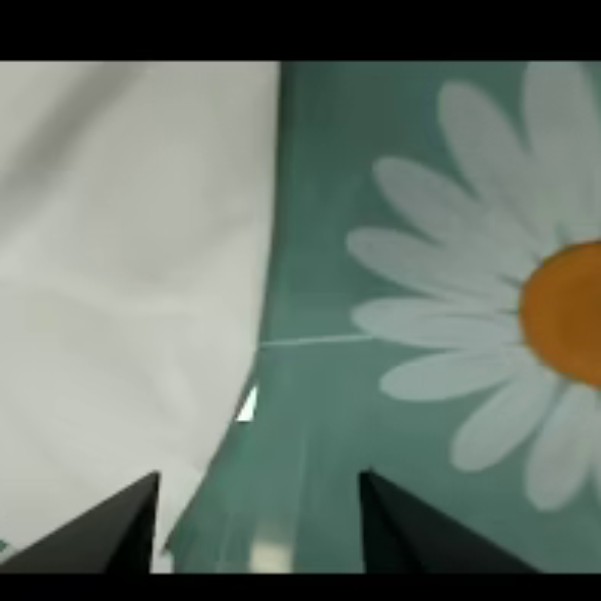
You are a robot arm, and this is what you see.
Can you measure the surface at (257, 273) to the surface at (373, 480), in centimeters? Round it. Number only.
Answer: 6
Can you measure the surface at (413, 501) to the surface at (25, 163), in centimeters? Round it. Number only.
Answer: 14
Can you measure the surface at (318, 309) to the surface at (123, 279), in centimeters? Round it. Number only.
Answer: 6
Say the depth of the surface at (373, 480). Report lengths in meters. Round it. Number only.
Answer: 0.19
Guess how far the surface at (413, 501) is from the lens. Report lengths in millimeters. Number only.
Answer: 169
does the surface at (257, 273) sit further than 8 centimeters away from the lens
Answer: yes
